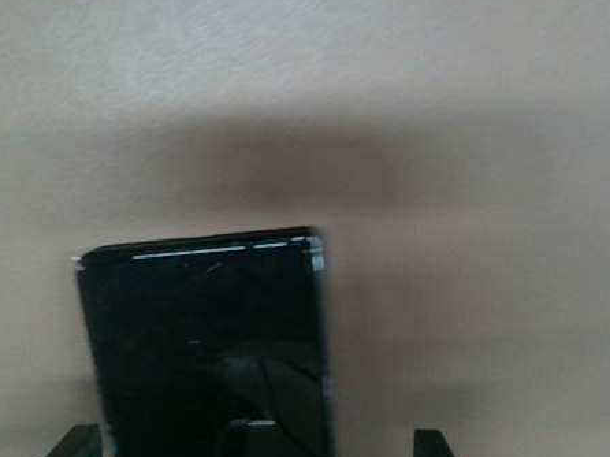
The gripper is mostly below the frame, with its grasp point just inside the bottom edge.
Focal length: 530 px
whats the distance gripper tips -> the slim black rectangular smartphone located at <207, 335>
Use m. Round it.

About 0.04 metres straight-line.

